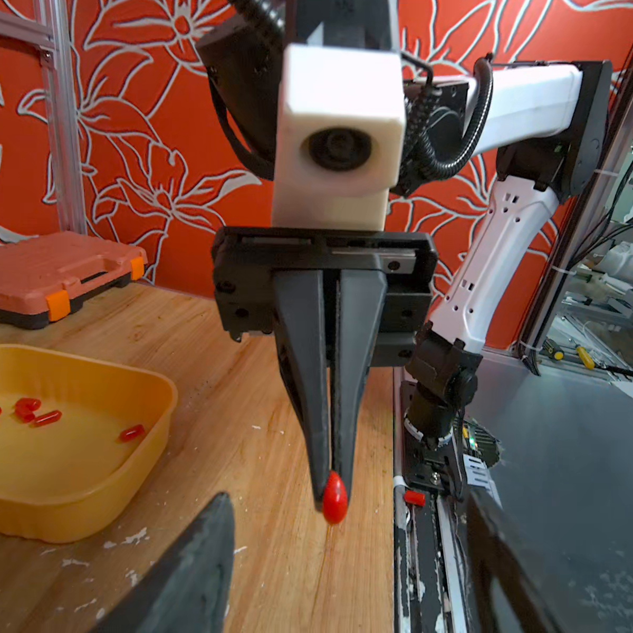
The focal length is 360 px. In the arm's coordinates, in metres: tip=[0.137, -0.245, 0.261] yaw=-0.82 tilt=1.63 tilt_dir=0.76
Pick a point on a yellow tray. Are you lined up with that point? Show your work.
Yellow tray: at (47, 482)
Going straight down, the gripper lands: below the picture
Gap right in the picture ≈ -0.255 m
Gap up in the picture ≈ 0.184 m
Picture right, in the arm's axes = (cos(yaw), sin(yaw)) = (cos(-0.82), sin(-0.82)) = (0.682, -0.731)
Picture up, in the arm's axes = (-sin(yaw), cos(yaw)) = (0.731, 0.682)
Move = gap right × picture right + gap up × picture up = -0.255 × (0.682, -0.731) + 0.184 × (0.731, 0.682) = (-0.039, 0.312) m
Goal = tip + move = (0.137, -0.245) + (-0.039, 0.312) = (0.098, 0.067) m
Length of the move = √((-0.039)² + 0.312²) = 0.314 m
Lined up (within 0.02 m)? 0.314 ≥ 0.02, so no
